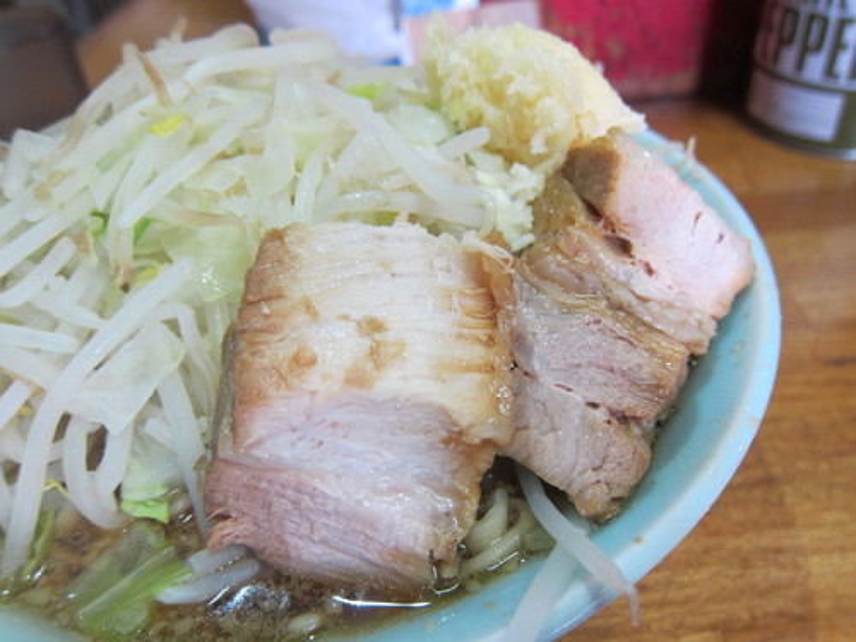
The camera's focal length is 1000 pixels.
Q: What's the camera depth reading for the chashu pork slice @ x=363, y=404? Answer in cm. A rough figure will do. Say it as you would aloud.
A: Nineteen centimetres.
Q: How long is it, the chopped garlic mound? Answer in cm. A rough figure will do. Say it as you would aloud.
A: Six centimetres.
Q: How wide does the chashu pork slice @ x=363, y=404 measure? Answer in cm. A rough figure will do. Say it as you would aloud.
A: Seven centimetres.
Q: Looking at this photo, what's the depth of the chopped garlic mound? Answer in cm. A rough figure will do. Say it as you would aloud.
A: Twenty-five centimetres.
